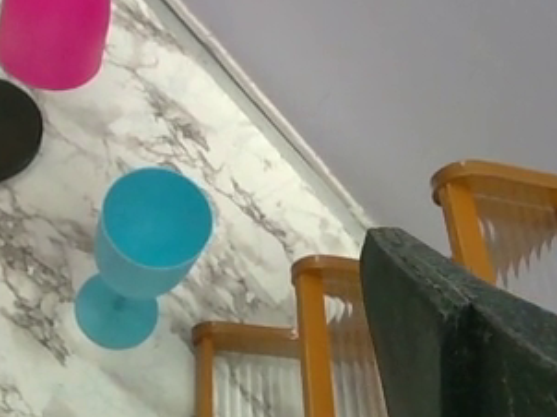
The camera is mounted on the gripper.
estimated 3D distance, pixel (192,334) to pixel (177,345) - 1.8 centimeters
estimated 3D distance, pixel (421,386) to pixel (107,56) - 74.0 centimeters
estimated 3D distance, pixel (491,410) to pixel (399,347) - 3.7 centimeters
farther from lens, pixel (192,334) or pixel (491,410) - Pixel (192,334)
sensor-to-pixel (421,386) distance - 11.8 centimeters
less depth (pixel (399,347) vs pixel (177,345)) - Pixel (399,347)
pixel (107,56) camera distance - 79.7 centimeters
